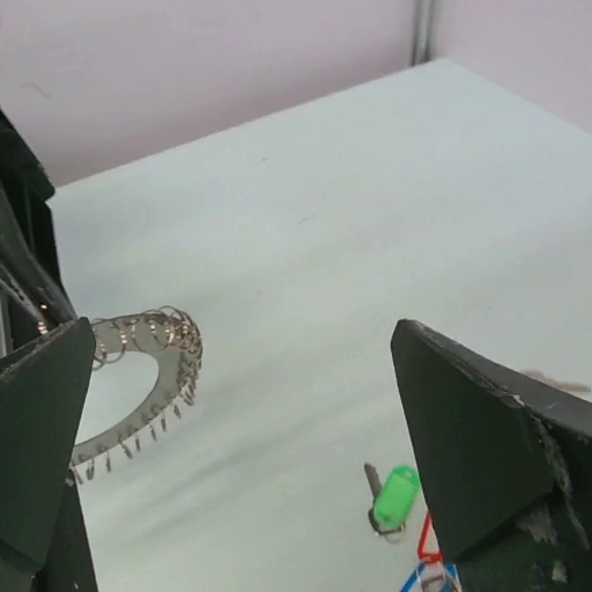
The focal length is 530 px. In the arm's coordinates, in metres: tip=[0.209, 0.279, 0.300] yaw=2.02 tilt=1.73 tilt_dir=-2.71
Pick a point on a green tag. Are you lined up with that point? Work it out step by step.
Green tag: at (395, 500)
Where the gripper would land if lowered vertically: below the picture
Error right in the picture ≈ 0.074 m
Error up in the picture ≈ 0.072 m
Picture right, in the arm's axes = (cos(yaw), sin(yaw)) = (cos(2.02), sin(2.02)) = (-0.434, 0.901)
Picture up, in the arm's axes = (-sin(yaw), cos(yaw)) = (-0.901, -0.434)
Move = error right * picture right + error up * picture up = 0.074 * (-0.434, 0.901) + 0.072 * (-0.901, -0.434) = (-0.097, 0.035) m
Target = tip + move = (0.209, 0.279) + (-0.097, 0.035) = (0.112, 0.314) m
Distance to move = sqrt((-0.097)^2 + 0.035^2) = 0.103 m
Lined up (within 0.02 m)? 0.103 >= 0.02, so no
